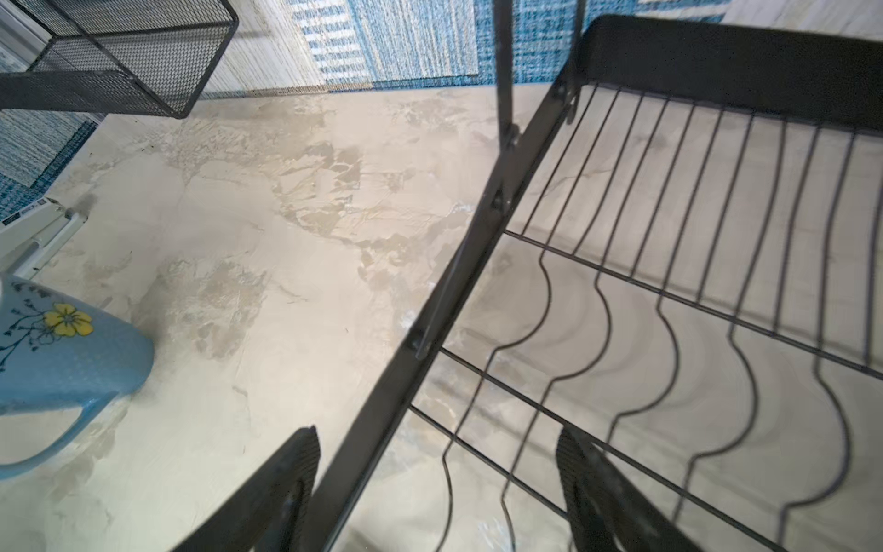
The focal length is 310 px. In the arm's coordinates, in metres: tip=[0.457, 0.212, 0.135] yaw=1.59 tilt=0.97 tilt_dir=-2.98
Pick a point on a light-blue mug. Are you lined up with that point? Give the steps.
Light-blue mug: pixel (75, 357)
Where the gripper would land, going straight down: (473, 452)
Gap right in the picture ~ -0.273 m
Gap up in the picture ~ 0.052 m
Picture right, in the arm's axes = (cos(yaw), sin(yaw)) = (cos(1.59), sin(1.59)) = (-0.019, 1.000)
Picture up, in the arm's axes = (-sin(yaw), cos(yaw)) = (-1.000, -0.019)
Move = gap right * picture right + gap up * picture up = -0.273 * (-0.019, 1.000) + 0.052 * (-1.000, -0.019) = (-0.047, -0.274) m
New position = tip + move = (0.457, 0.212) + (-0.047, -0.274) = (0.410, -0.062) m
Distance to move = sqrt((-0.047)**2 + (-0.274)**2) = 0.278 m
Lined up (within 0.02 m)? 0.278 >= 0.02, so no
